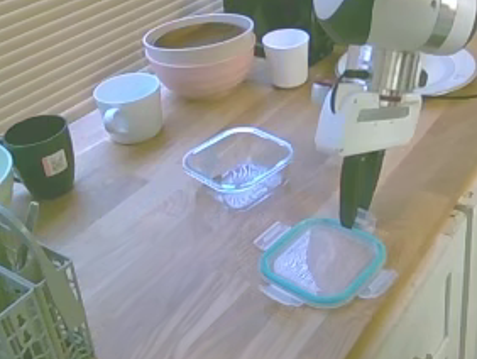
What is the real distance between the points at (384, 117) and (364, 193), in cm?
10.5
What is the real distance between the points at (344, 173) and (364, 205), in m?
0.063
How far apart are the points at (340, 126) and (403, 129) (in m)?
0.159
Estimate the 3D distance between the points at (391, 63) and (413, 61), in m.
0.032
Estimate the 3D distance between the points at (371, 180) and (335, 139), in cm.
12.9
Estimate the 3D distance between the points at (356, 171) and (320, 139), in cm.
8.1
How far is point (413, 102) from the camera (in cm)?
87.6
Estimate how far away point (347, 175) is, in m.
0.811
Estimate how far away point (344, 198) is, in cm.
82.0
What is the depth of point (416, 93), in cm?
86.0
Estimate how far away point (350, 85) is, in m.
0.755
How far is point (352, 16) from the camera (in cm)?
65.2
